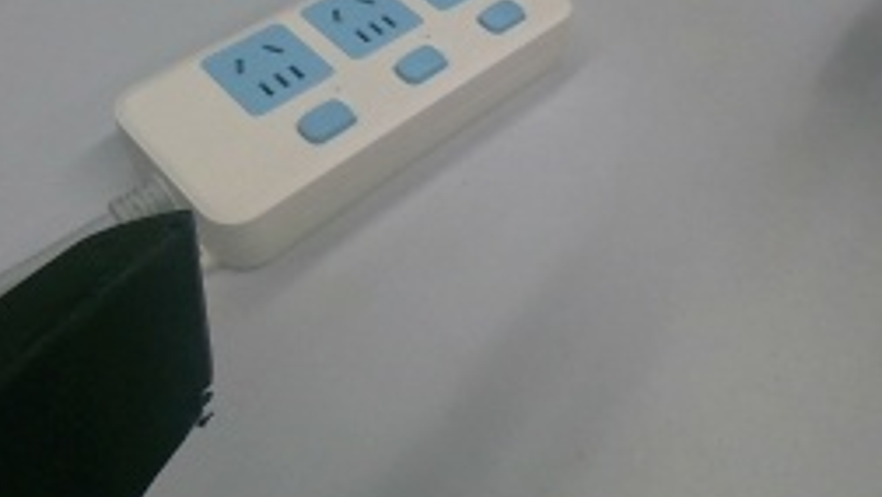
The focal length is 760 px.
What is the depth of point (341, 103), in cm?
25.6
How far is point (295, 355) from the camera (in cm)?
23.4
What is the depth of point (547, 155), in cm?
29.3
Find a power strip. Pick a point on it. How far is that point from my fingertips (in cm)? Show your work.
Where the fingertips would meet: pixel (569, 236), depth ≈ 11.4 cm
Power strip: pixel (274, 124), depth ≈ 24.9 cm
Ahead = object depth − fingertip depth = 24.9 − 11.4 = 13.5 cm
Right of the fingertips ≈ -8.5 cm
Down from the fingertips ≈ -2.8 cm
Straight-line distance = √(ahead² + right² + down²) = √(13.5² + (-8.5)² + (-2.8)²) = 16.2 cm
